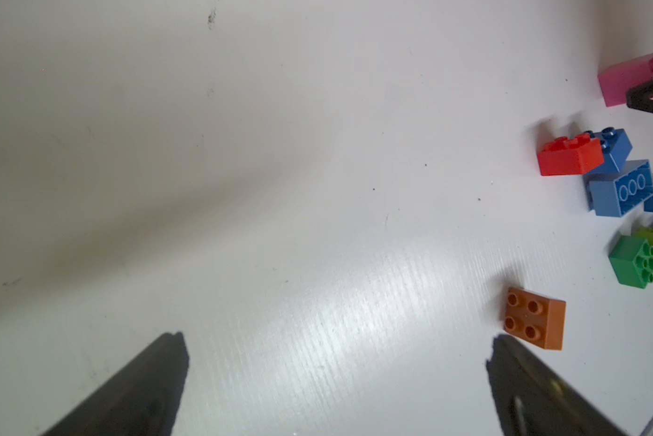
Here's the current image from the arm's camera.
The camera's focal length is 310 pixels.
Moving the orange square lego brick at pixel (534, 312) which way, right or left, would make it more off-centre in the picture? right
Suppose the image is a map with north at the top. Is the orange square lego brick at pixel (534, 312) north of the small red lego brick at pixel (575, 156)? no
